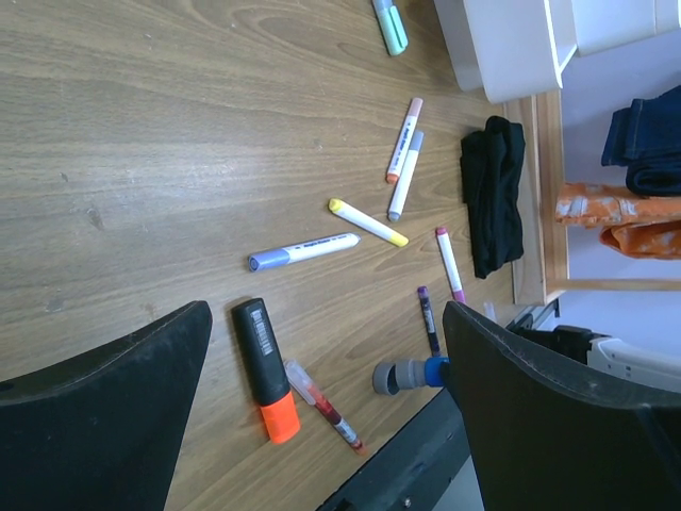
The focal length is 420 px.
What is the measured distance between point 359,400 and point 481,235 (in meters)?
0.327

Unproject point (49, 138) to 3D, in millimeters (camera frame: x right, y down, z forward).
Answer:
(-147, -61, 205)

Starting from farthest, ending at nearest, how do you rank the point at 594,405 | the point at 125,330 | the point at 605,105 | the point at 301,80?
the point at 605,105 > the point at 301,80 > the point at 125,330 > the point at 594,405

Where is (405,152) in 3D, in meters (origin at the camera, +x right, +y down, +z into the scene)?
(0.069, -0.118, 0.458)

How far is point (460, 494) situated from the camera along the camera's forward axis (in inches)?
22.42

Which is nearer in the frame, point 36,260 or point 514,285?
point 36,260

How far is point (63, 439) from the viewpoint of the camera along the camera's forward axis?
0.240ft

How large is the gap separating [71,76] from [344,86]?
0.777ft

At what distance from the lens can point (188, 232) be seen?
10.40 inches

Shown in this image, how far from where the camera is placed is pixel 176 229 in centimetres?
25.7

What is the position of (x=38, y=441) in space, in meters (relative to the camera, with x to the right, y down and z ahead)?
(-0.050, 0.030, 0.067)

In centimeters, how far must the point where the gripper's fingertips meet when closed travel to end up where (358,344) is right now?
25.8

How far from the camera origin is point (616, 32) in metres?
0.478

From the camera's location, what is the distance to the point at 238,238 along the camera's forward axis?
294 millimetres

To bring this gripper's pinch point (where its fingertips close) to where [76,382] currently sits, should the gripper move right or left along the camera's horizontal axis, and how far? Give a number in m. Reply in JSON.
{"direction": "left", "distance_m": 0.045}

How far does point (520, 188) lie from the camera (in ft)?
2.408

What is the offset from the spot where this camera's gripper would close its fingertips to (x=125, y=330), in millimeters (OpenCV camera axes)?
(-116, 20, 83)

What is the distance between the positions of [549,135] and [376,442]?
791 millimetres

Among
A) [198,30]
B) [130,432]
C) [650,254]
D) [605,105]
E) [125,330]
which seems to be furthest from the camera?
[605,105]

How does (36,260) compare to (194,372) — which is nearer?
(194,372)

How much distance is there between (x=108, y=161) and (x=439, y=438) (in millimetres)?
483

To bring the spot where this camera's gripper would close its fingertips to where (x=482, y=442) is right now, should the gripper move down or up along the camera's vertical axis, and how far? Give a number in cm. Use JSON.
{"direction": "down", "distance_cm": 3.0}

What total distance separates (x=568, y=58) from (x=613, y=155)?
0.284 m

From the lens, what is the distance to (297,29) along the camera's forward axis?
1.129ft

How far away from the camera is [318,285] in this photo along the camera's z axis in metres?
0.358

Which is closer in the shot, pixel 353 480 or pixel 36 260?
pixel 36 260

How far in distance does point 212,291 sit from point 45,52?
15.5 centimetres
